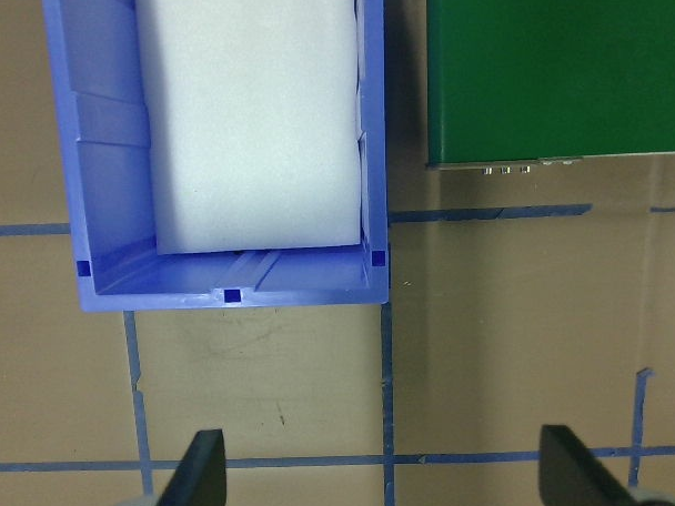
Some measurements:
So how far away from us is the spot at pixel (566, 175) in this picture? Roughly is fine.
Around 447 mm
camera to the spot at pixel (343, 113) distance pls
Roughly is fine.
Around 411 mm
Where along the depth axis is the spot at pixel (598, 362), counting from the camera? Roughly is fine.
Around 478 mm
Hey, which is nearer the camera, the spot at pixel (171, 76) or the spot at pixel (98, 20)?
The spot at pixel (98, 20)
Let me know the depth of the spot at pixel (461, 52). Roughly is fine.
Around 364 mm
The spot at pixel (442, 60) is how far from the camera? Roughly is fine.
Around 366 mm
